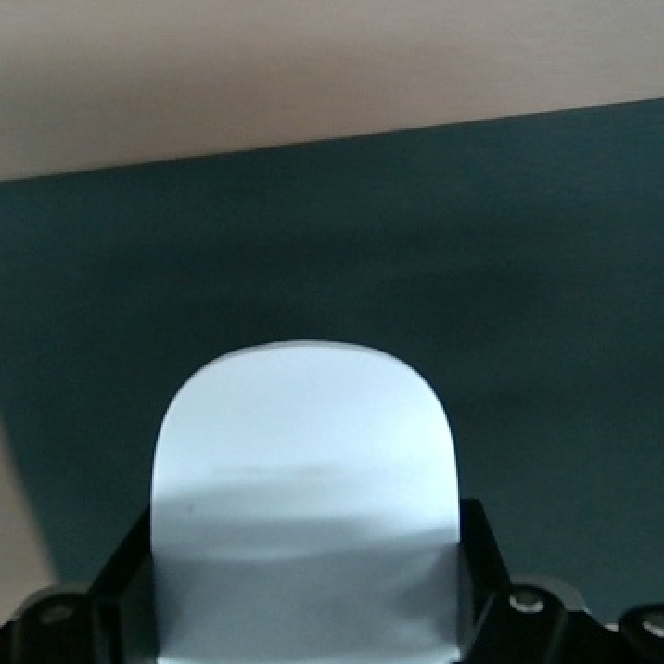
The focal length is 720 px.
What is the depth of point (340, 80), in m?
0.171
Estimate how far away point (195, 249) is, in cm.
18.4
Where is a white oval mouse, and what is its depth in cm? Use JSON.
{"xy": [306, 523], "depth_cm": 14.0}
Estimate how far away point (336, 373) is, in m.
0.141
